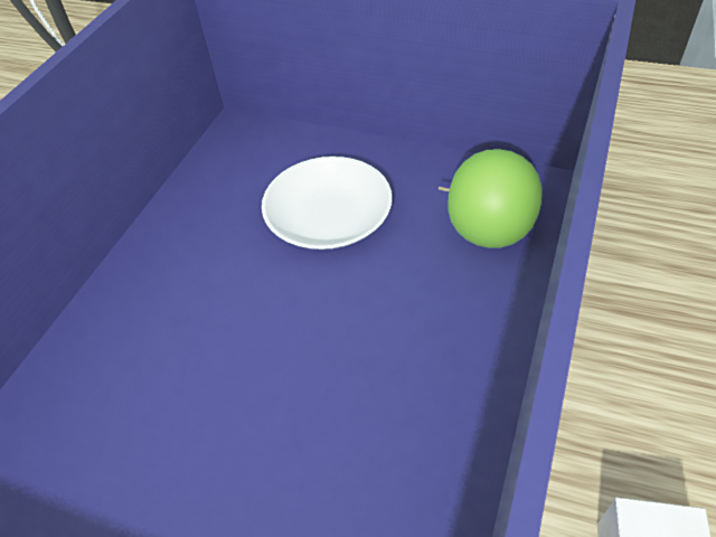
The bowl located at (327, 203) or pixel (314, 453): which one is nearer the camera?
Pixel (314, 453)
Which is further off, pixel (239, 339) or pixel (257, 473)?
Pixel (239, 339)
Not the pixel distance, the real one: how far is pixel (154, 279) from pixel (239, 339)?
Approximately 0.105 m
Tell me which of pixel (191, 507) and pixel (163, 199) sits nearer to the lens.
Pixel (191, 507)
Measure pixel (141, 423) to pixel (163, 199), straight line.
Approximately 0.236 m
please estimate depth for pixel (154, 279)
Approximately 0.547 m
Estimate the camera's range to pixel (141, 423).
Approximately 0.459 m
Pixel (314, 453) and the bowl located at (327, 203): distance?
Approximately 0.242 m
